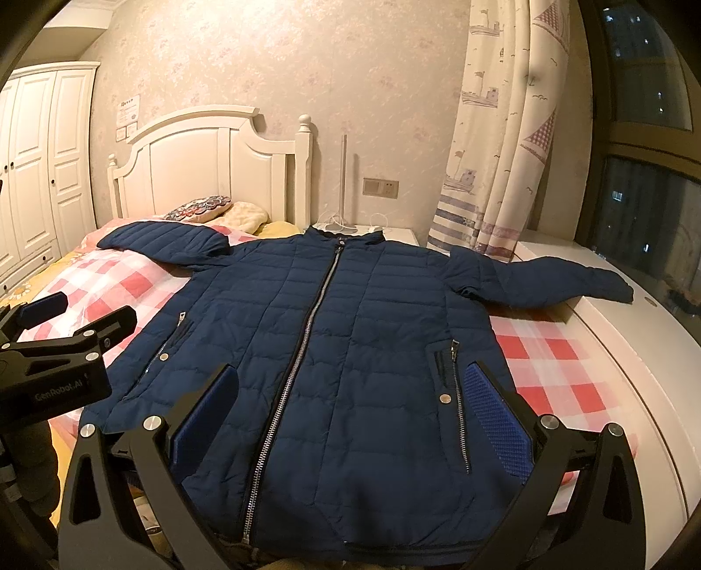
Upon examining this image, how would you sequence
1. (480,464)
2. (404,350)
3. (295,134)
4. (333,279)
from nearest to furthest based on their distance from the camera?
1. (480,464)
2. (404,350)
3. (333,279)
4. (295,134)

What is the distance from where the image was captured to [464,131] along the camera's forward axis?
774 mm

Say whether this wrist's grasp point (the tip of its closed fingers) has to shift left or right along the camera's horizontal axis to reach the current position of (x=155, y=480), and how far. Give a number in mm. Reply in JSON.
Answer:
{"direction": "left", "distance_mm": 50}

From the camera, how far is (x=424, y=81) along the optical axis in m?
0.922

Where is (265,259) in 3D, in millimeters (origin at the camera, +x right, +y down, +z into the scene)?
(-165, -61, 502)

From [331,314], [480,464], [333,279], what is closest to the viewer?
[480,464]

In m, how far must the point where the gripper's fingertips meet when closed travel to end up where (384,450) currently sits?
0.107

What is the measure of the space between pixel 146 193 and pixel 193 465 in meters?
1.856

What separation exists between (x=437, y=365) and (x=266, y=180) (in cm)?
121.2

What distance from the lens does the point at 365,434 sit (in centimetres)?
19.8

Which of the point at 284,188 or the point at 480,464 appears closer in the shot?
the point at 480,464

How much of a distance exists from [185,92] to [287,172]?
846 millimetres

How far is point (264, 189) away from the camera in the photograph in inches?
47.68

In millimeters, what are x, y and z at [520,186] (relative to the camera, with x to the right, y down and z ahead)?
(366, -227, 479)

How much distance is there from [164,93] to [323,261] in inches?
63.79

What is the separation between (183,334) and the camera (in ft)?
0.941

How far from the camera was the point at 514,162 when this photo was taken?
457 millimetres

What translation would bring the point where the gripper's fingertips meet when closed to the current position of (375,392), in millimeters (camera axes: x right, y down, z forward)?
(20, 56, 107)

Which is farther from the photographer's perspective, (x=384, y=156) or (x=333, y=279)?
(x=384, y=156)

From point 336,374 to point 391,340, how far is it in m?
0.081

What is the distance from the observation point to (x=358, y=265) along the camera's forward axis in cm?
48.0

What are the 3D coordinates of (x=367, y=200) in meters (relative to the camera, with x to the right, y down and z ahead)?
(0.075, -0.425, 1.228)

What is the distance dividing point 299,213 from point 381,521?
4.196 feet

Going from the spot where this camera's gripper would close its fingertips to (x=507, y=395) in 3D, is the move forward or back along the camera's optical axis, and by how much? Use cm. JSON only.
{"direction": "back", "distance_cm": 4.8}

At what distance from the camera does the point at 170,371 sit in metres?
0.232

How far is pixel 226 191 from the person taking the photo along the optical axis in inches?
48.68

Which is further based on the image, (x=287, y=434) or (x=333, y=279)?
(x=333, y=279)
